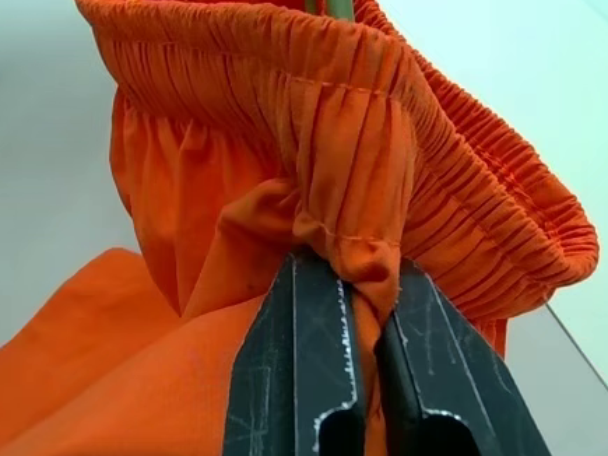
Looking at this photo, what's the depth of the spot at (501, 371)? -> Approximately 2.6 inches
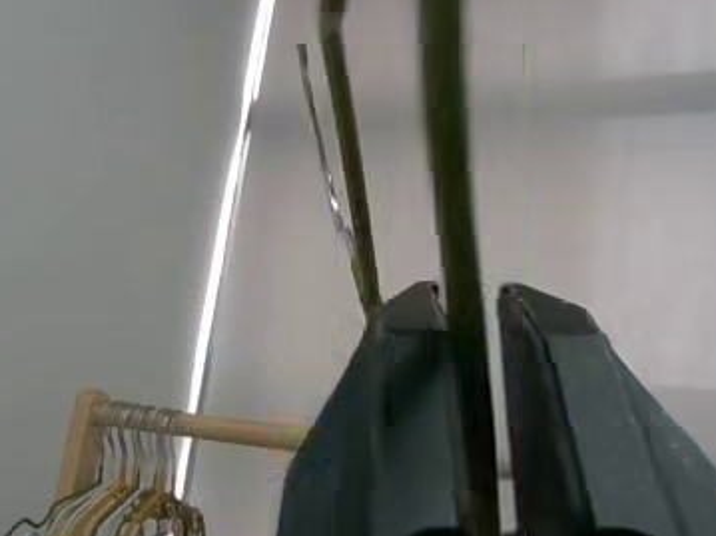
Looking at this photo, what's the depth of the spot at (471, 305)? -> Approximately 3.4 inches
